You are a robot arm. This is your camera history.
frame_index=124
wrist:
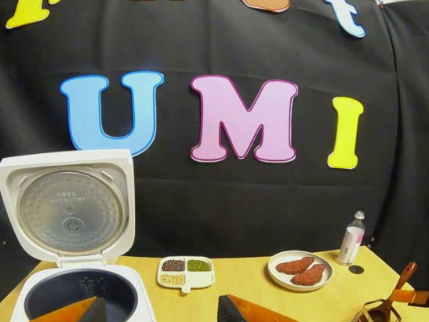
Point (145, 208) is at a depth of 76 cm.
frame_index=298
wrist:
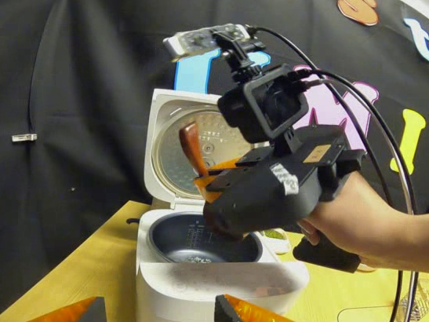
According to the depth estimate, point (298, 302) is 44 cm from the camera.
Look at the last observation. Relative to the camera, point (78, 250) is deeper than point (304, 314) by 8 cm.
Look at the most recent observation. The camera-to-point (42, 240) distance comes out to 78 cm.
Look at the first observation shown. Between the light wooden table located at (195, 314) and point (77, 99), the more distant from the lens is point (77, 99).
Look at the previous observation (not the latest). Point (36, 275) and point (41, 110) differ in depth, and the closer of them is point (36, 275).
